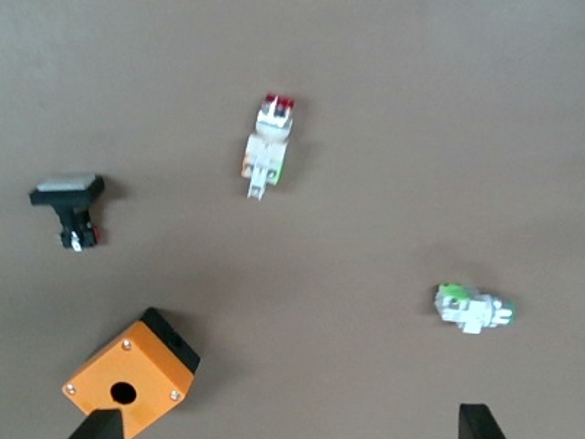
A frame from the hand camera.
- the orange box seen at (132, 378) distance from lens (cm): 47
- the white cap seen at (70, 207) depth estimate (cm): 47
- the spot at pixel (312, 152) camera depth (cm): 48
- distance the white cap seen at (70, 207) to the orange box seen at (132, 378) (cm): 15
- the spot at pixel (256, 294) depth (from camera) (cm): 52
